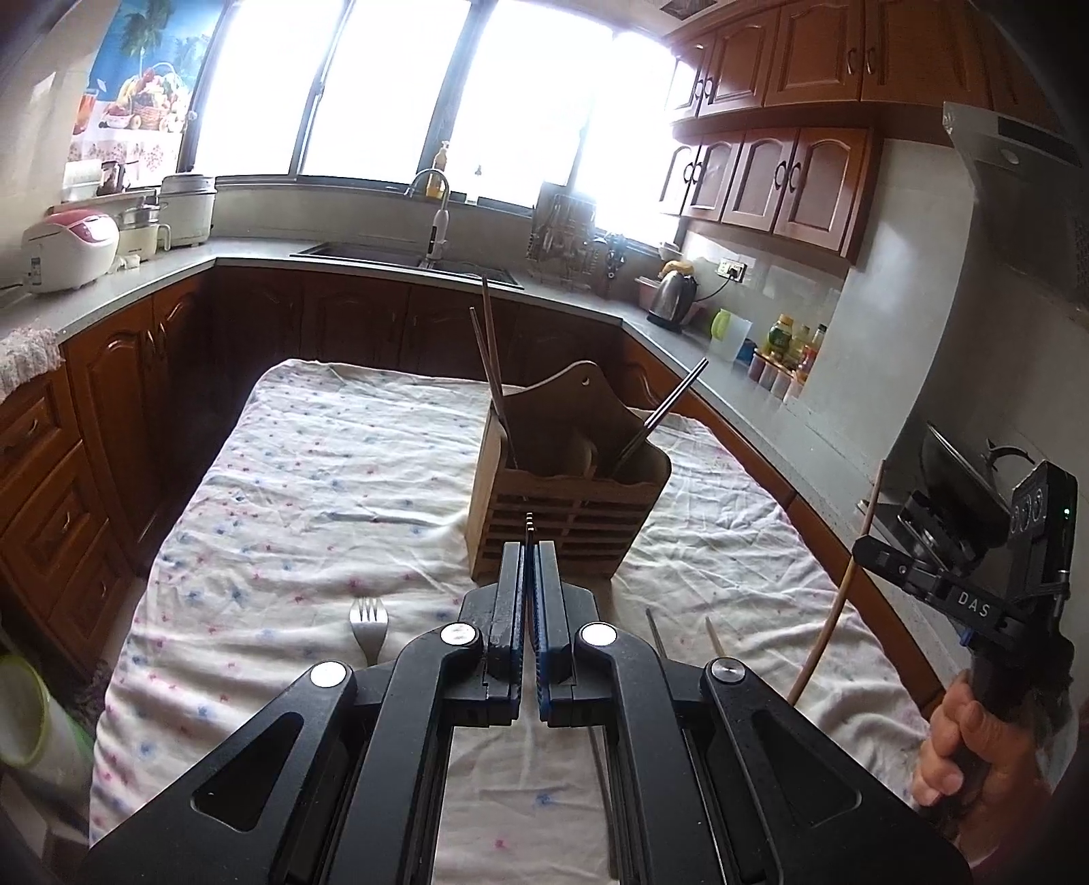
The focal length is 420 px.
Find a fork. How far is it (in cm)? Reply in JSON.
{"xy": [368, 619], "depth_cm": 27.6}
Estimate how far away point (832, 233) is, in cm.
77.9
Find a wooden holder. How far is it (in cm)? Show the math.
Location: (569, 422)
Edge pixels: (565, 370), (569, 573)
Size in the image = sqrt((569 - 565)^2 + (573 - 370)^2) = 203 px
True size ≈ 18.2 cm
Distance = focal length * true size / size in the image = 420 * 18.2 / 203 = 37.7 cm
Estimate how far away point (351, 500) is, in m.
0.39
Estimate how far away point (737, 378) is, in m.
1.12
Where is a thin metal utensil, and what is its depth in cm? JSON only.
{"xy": [663, 410], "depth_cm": 35.9}
